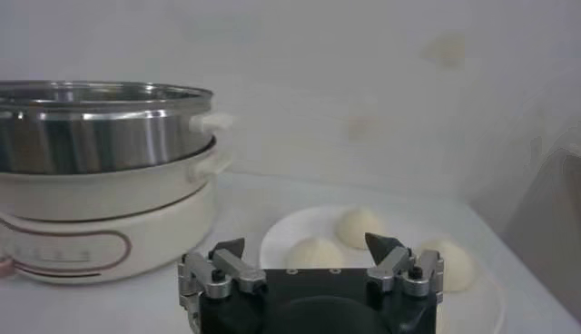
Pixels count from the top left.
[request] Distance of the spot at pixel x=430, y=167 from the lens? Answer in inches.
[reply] Approx. 27.0 in.
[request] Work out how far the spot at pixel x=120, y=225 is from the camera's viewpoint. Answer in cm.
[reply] Approx. 34.1 cm.
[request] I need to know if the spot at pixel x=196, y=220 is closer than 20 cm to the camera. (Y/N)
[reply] N.
